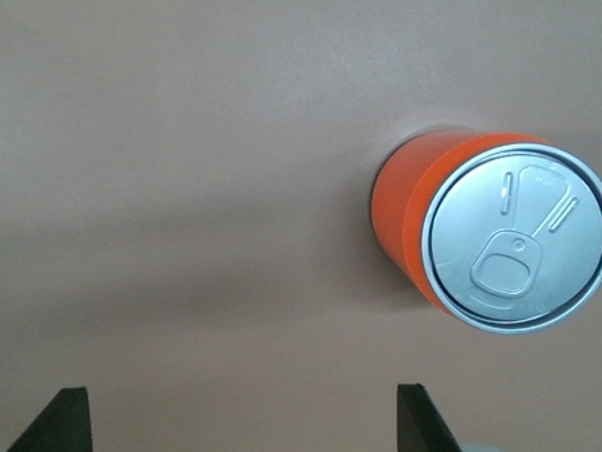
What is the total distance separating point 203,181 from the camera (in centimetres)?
63.6

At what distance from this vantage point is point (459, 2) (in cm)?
60.2

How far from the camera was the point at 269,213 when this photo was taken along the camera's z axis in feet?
2.118

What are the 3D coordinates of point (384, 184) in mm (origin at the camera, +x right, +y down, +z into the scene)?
(93, -48, 592)

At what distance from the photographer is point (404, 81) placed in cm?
61.8

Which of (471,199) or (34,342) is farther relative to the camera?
(34,342)

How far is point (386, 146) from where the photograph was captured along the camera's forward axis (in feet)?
2.077

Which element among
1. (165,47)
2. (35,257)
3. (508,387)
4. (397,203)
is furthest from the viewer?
(508,387)

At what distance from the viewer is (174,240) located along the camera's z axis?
2.131 feet

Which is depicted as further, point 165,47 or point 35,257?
point 35,257

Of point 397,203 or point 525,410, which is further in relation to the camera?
point 525,410

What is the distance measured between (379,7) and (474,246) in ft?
1.036

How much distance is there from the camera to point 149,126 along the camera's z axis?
62.0 centimetres

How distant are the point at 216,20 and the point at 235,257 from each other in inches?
11.25

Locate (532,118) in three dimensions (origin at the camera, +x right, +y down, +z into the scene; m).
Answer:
(0.277, -0.130, 0.631)

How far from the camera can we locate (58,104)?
61.2cm

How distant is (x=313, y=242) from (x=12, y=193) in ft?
1.246

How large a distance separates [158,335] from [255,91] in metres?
0.334

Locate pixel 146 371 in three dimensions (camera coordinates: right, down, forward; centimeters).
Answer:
(-20.3, 19.0, 68.3)

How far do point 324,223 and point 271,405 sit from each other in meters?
0.254

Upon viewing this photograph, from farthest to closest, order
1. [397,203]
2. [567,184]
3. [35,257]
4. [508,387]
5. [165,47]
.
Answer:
[508,387] > [35,257] > [165,47] > [397,203] > [567,184]

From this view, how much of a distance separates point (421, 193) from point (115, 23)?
0.408 m

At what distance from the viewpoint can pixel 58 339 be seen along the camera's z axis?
67.1 centimetres
